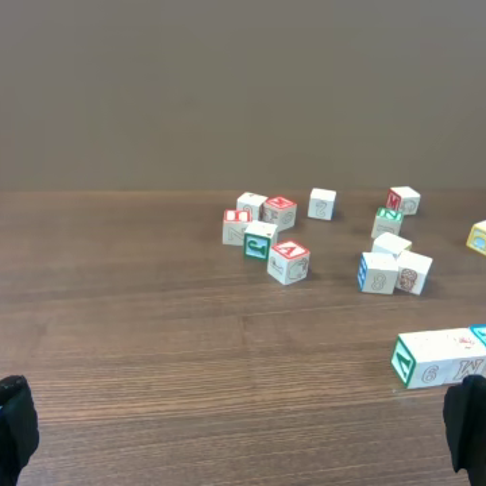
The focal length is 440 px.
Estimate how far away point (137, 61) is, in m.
0.53
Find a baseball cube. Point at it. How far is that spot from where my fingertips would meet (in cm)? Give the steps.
Where the fingertips would meet: at (243, 399), depth ≈ 9.5 cm
Baseball cube: at (377, 269), depth ≈ 41.3 cm
Forward = object depth - fingertip depth = 41.3 - 9.5 = 31.8 cm
Right of the fingertips ≈ 12.3 cm
Down from the fingertips ≈ -1.0 cm
Straight-line distance = sqrt(forward^2 + right^2 + down^2) = sqrt(31.8^2 + 12.3^2 + (-1.0)^2) = 34.1 cm
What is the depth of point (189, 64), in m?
0.54
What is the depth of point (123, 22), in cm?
50.9
